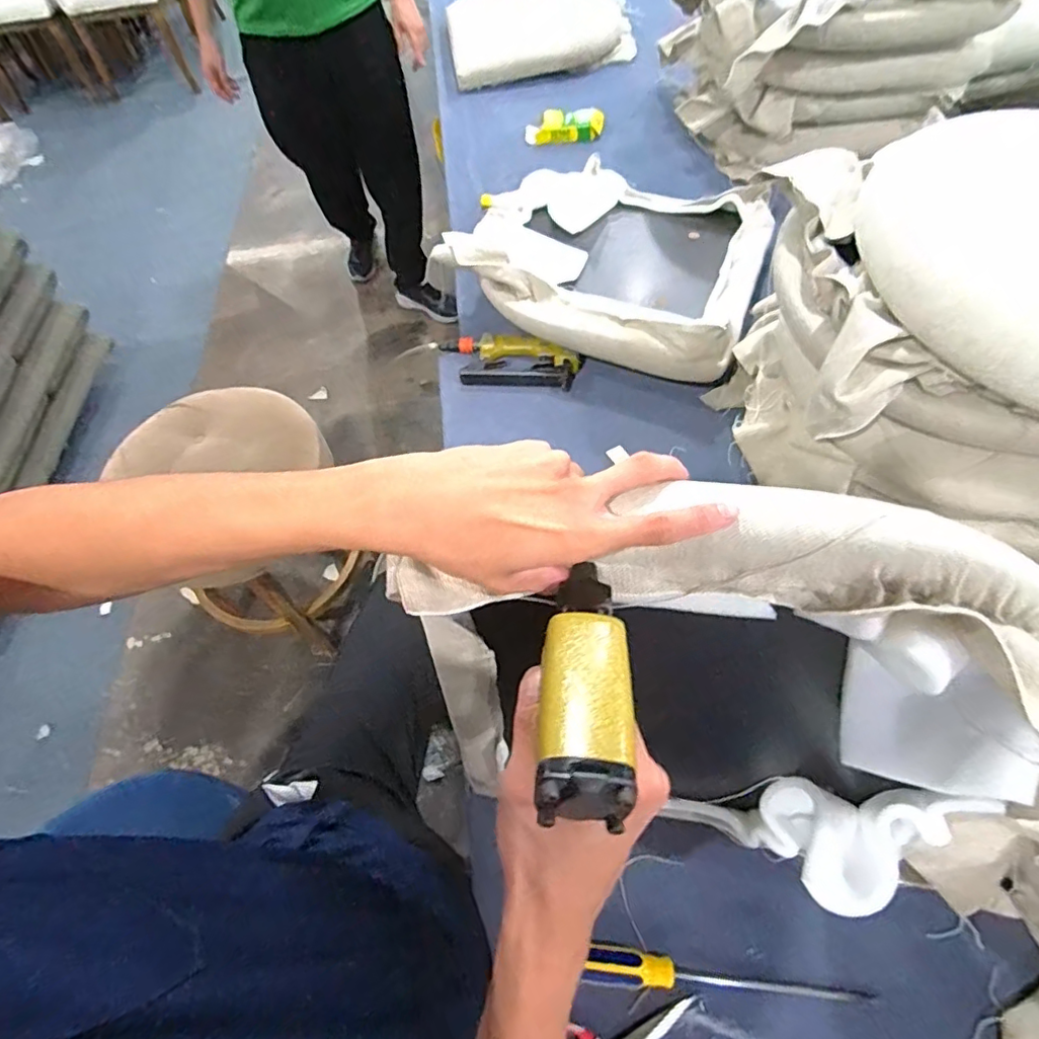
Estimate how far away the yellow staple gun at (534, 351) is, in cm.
96.7
